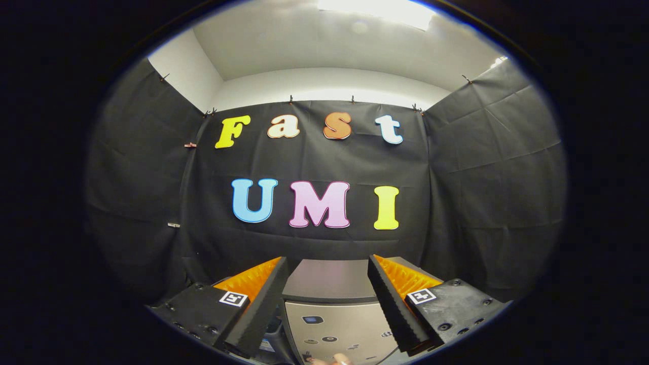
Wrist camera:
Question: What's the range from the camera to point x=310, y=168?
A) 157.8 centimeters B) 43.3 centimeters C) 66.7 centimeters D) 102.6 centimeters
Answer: D

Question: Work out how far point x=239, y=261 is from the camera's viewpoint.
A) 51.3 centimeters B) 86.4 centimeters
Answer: B

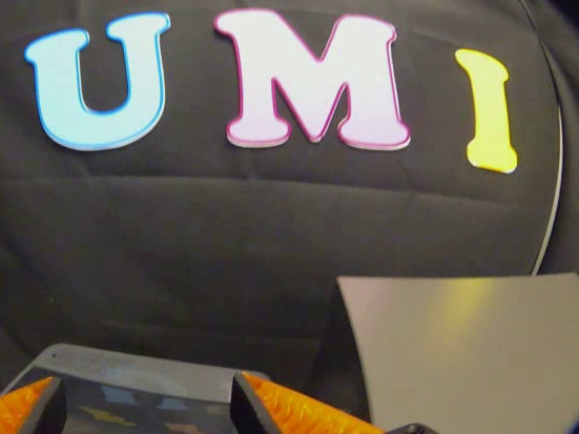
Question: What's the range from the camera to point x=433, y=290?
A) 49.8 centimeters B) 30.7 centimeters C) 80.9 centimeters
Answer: B

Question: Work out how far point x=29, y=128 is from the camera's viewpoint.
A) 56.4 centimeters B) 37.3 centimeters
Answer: A

